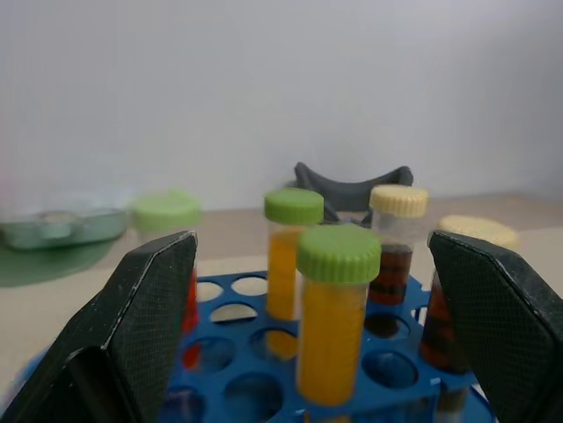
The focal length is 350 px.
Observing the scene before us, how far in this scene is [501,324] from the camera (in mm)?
69

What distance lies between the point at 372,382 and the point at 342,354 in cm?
3.4

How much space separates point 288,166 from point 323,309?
507 mm

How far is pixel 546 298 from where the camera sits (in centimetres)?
6.3

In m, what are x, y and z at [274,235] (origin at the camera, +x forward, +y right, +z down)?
(0.199, -0.005, 0.013)

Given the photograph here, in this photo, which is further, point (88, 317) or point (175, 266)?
point (175, 266)

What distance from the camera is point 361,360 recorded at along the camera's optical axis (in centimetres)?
17.2

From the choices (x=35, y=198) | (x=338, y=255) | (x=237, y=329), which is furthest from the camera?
(x=35, y=198)

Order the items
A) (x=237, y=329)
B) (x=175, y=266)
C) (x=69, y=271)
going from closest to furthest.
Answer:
(x=175, y=266) → (x=237, y=329) → (x=69, y=271)

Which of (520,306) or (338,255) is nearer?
(520,306)

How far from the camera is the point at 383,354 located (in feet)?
0.594

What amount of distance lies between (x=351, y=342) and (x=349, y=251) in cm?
4.1

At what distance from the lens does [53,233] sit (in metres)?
0.389

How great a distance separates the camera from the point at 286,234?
19.5 centimetres

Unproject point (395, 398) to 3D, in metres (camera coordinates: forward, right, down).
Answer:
(0.154, 0.050, 0.083)

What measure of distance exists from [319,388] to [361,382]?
25 mm

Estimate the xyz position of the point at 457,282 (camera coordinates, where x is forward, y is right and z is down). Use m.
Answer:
(0.086, 0.044, 0.017)

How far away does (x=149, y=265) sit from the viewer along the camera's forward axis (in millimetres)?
71

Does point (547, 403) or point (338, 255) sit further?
point (338, 255)

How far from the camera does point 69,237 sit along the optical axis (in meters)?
0.430

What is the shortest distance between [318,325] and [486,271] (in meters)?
0.080

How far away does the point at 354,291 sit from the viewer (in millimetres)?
137

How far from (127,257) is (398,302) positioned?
7.25 inches
